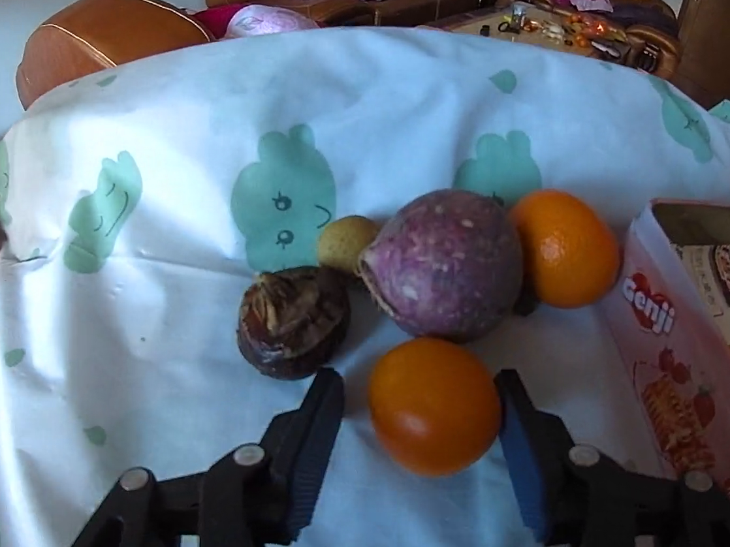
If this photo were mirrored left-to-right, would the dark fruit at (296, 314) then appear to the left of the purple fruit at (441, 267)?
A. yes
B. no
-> B
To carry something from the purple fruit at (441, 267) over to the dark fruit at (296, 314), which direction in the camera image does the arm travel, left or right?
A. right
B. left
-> B
